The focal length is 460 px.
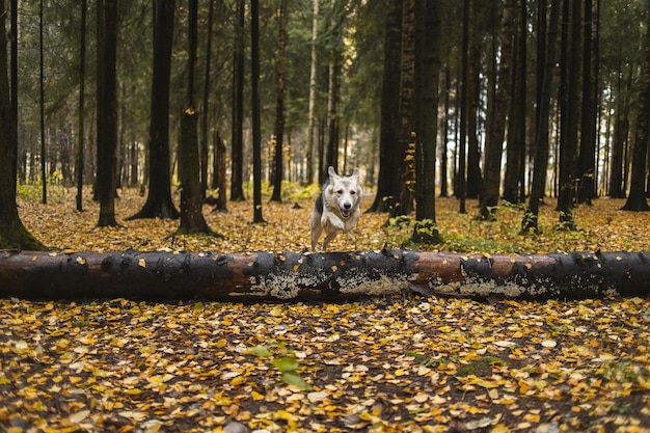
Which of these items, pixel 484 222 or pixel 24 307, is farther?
pixel 484 222

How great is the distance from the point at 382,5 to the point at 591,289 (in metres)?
13.7

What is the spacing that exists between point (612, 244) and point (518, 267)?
4.57m

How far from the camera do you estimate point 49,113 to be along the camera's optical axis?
17250 mm

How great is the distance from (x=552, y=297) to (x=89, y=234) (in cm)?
996

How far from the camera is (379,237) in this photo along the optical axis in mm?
10875

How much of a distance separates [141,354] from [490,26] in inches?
785

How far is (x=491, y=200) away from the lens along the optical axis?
14625mm

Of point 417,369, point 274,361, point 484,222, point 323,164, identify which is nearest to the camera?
point 274,361

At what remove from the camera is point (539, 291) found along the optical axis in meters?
6.39

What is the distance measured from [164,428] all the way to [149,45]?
59.2 ft

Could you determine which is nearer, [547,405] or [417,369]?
[547,405]

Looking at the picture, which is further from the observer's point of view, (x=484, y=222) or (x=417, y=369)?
(x=484, y=222)

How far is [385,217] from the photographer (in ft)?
51.1

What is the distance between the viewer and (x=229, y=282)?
6.43 m

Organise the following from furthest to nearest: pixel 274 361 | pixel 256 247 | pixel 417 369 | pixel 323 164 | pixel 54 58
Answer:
1. pixel 323 164
2. pixel 54 58
3. pixel 256 247
4. pixel 417 369
5. pixel 274 361

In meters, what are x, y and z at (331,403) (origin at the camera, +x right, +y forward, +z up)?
(0.06, 3.84, -1.55)

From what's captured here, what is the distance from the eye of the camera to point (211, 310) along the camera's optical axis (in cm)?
623

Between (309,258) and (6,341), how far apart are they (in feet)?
11.8

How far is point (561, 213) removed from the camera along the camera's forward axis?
11719 mm

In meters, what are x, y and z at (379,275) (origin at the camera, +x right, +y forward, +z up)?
(0.77, 6.54, -0.84)

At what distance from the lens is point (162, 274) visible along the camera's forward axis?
6379mm

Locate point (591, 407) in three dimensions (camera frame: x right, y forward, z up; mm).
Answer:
(1858, 3230, -1333)
